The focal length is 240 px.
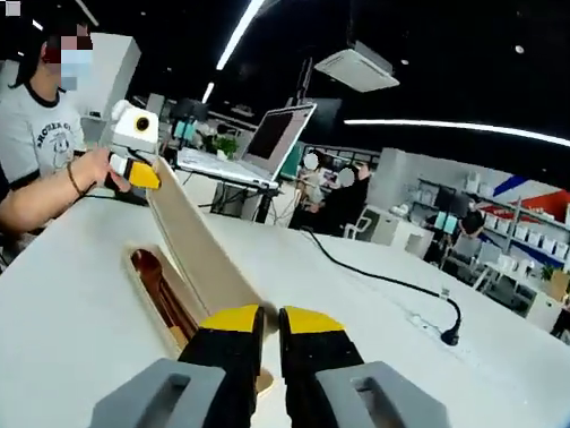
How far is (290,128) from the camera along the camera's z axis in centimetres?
65.3

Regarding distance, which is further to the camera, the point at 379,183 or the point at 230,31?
the point at 379,183

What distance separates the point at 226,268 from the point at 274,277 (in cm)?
24.0

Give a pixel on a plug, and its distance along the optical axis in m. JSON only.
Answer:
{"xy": [452, 335], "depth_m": 0.286}

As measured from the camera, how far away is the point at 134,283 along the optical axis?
22.6 cm

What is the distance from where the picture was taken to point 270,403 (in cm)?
14.6

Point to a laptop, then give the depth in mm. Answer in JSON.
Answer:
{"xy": [276, 137], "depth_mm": 704}

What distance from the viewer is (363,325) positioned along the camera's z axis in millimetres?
310

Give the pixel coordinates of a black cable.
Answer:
(390, 281)

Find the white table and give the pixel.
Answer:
(39, 324)

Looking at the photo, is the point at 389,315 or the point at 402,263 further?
the point at 402,263

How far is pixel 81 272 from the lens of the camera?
191 mm

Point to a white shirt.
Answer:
(33, 131)

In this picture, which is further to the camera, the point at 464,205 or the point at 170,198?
the point at 464,205

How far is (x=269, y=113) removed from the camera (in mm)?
858

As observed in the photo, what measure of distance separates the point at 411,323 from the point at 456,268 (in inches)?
149.30

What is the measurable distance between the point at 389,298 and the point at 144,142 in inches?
20.77

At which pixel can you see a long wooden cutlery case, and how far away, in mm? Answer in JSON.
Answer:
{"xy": [146, 280], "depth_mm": 233}

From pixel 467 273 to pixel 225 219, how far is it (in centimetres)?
388.2

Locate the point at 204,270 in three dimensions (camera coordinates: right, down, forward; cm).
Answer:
(-6.1, 4.3, 17.0)

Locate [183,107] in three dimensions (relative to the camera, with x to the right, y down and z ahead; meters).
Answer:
(-1.815, -1.916, 3.705)

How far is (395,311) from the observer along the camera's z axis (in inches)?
14.85

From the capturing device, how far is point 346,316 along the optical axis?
32.4cm
